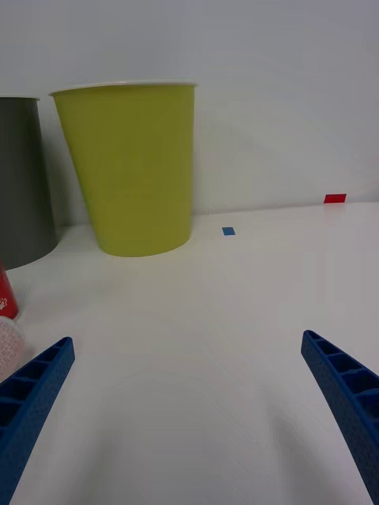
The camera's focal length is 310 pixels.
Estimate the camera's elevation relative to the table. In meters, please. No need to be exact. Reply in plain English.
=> It's 0.20 meters up.
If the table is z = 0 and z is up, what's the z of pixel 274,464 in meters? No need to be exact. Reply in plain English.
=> It's 0.00 meters up.
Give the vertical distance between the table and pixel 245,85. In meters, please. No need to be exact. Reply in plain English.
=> It's 0.23 meters up.
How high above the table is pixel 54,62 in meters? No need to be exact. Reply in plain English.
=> It's 0.28 meters up.
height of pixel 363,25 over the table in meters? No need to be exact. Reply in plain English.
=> Its height is 0.30 meters.
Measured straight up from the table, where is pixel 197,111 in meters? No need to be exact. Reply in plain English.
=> Its height is 0.19 meters.
